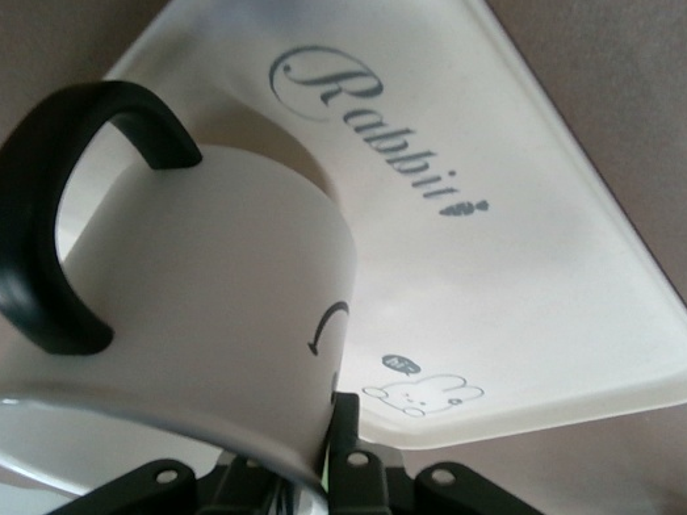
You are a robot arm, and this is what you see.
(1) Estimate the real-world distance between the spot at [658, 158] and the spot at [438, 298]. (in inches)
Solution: 4.0 in
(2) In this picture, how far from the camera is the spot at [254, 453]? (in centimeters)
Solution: 10.7 cm
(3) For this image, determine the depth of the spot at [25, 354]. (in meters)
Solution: 0.105 m
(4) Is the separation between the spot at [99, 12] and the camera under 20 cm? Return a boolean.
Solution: true
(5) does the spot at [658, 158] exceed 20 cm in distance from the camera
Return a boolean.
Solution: false
